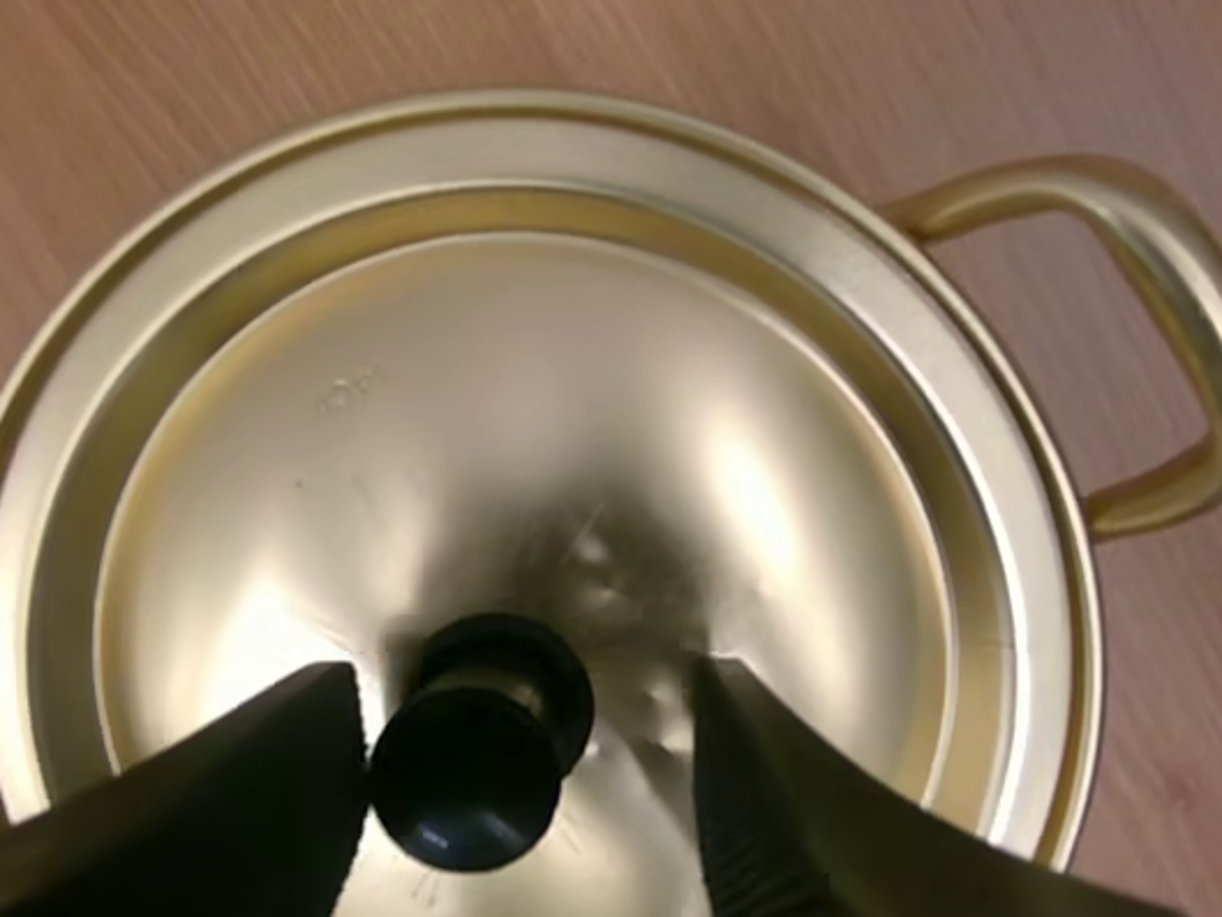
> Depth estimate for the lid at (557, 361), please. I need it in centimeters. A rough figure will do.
Depth: 13 cm.
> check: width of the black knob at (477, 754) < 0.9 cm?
no
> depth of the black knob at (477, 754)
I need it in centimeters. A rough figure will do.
Around 10 cm.
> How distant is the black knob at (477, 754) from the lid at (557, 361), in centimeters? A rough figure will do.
It comes to 6 cm.
